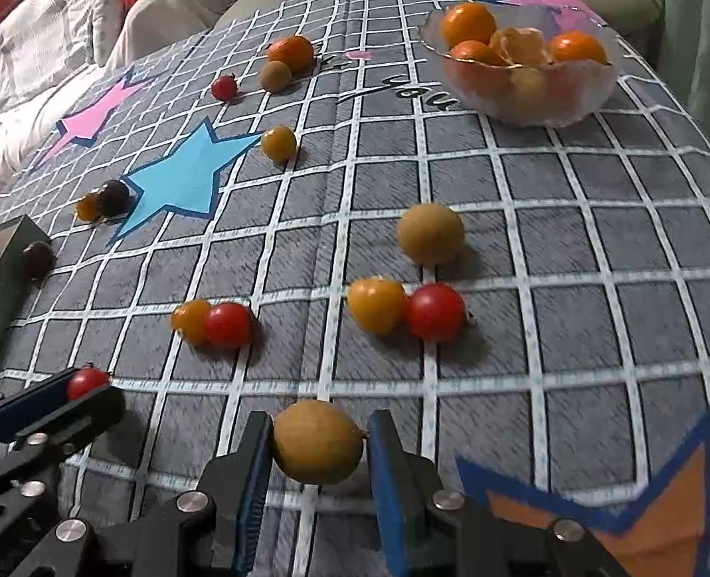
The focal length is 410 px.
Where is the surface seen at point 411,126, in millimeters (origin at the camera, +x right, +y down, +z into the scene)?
(35, -97, 231)

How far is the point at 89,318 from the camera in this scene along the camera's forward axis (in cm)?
20.4

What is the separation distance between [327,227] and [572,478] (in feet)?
0.495

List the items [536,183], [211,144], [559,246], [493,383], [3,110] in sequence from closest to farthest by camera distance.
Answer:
1. [493,383]
2. [559,246]
3. [536,183]
4. [211,144]
5. [3,110]

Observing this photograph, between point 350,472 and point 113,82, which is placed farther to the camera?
point 113,82

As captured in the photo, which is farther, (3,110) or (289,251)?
(3,110)

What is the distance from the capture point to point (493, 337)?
14.7cm

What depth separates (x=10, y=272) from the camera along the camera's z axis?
0.232 m

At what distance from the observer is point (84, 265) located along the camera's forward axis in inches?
9.26

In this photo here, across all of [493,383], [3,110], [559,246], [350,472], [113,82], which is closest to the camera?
[350,472]

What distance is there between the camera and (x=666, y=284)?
139 mm

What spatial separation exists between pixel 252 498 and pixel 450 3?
0.470 meters

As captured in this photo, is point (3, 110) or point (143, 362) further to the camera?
point (3, 110)

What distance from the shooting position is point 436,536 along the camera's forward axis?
2.66 inches

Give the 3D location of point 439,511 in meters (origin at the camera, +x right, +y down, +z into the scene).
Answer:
(0.018, 0.043, 0.071)

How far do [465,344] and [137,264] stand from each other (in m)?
0.186

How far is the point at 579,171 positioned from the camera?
0.604 ft

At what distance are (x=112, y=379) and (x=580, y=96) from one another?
0.925ft

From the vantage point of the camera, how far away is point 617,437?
114 millimetres

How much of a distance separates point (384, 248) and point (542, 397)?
0.092 m

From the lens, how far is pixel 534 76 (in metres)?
0.168

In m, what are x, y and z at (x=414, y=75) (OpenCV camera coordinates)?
(0.046, -0.156, 0.268)

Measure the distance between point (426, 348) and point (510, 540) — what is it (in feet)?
0.292
